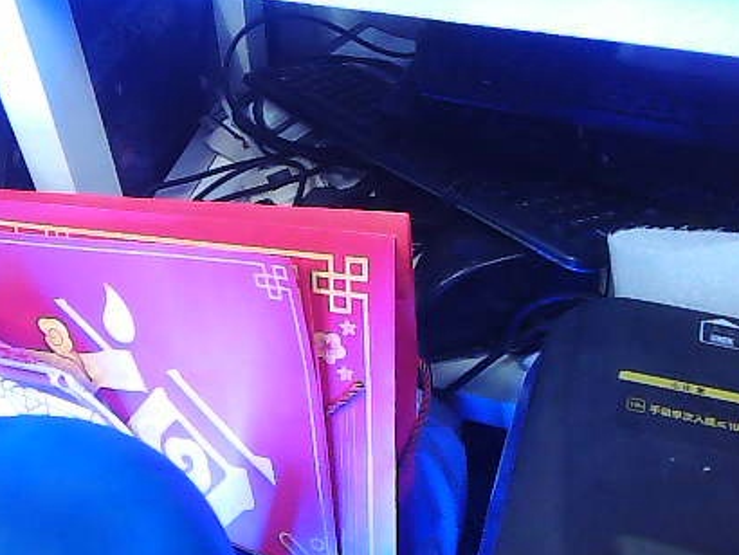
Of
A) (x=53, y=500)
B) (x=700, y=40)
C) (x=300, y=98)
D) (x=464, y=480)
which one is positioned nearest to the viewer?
(x=53, y=500)

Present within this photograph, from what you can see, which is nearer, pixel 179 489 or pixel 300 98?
pixel 179 489

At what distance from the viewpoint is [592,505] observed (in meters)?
0.38

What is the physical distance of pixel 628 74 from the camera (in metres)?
0.70

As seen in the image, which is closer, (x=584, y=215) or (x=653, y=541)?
(x=653, y=541)

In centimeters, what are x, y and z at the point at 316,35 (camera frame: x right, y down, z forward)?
(-6.2, -28.4, 95.9)

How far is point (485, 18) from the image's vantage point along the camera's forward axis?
418 mm

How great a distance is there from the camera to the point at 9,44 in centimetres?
52.0

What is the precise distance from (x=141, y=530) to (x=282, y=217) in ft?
0.69

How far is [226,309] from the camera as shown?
0.48 m

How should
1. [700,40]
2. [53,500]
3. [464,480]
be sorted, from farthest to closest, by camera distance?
[464,480], [700,40], [53,500]

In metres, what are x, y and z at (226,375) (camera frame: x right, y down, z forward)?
(-0.087, 0.060, 0.495)

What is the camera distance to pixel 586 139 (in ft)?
2.31

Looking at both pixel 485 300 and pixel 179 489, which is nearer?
pixel 179 489

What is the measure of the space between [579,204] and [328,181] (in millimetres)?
248

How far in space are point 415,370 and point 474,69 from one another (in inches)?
12.76

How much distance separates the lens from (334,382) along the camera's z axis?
47.5cm

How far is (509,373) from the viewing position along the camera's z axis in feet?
2.11

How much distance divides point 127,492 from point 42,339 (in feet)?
0.88

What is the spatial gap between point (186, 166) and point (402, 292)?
0.45 m

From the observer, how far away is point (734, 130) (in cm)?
65.2

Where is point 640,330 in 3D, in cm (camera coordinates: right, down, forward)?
(14.7, 2.9, 45.8)

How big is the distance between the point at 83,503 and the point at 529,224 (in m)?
0.43
